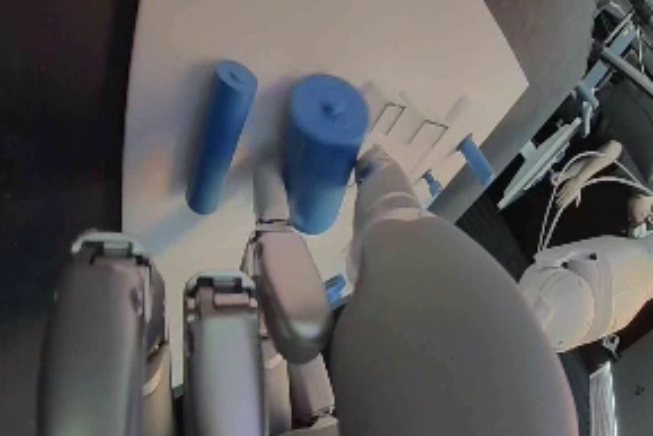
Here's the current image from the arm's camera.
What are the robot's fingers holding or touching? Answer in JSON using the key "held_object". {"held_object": "thick blue cylinder"}
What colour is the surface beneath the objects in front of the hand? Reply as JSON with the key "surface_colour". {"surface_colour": "white"}
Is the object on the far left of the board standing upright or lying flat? It is standing upright.
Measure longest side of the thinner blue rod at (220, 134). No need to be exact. around 5 cm
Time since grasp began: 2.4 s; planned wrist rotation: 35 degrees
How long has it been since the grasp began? 2.4 seconds
